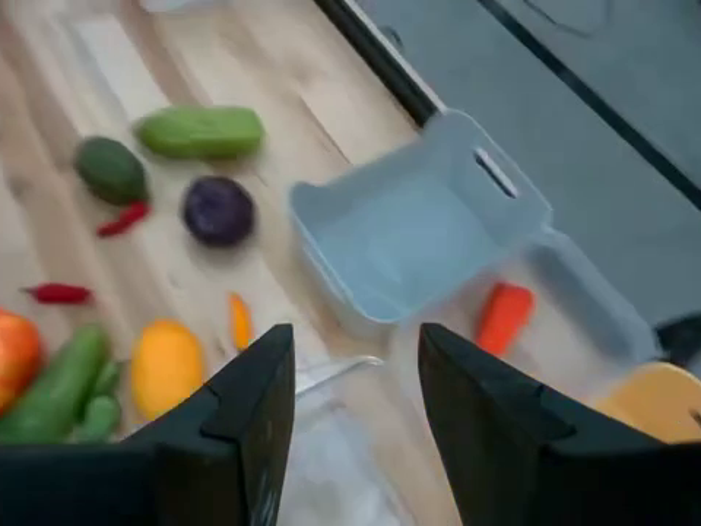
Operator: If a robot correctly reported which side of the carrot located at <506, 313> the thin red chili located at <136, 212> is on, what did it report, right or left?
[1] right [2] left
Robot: [2] left
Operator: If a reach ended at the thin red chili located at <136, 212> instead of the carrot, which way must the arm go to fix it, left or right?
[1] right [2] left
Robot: [1] right
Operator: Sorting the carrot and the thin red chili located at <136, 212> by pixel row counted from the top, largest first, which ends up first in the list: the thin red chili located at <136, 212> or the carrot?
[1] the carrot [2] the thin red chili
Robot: [1] the carrot
